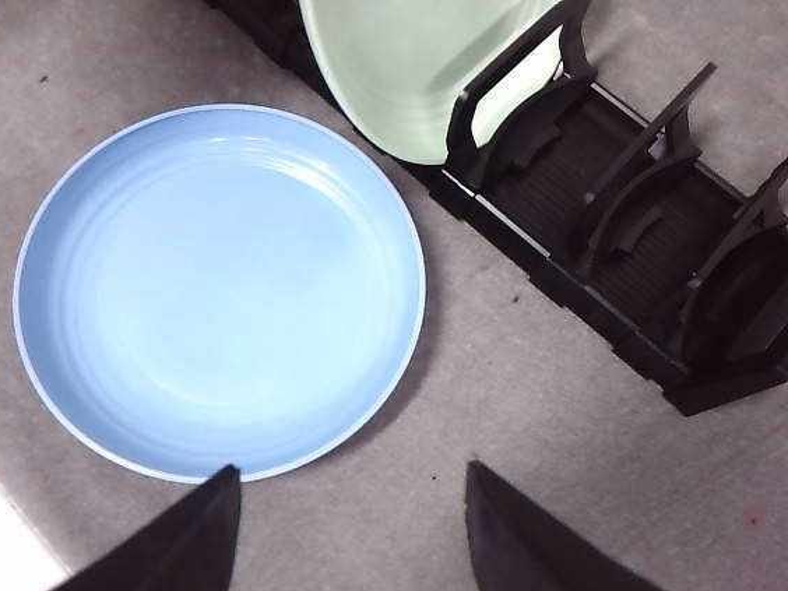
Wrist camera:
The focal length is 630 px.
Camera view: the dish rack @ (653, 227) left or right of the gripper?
right
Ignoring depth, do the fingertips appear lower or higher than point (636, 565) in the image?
higher
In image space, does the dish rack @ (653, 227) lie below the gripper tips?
no
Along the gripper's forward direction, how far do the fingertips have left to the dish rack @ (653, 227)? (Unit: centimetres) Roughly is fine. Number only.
24
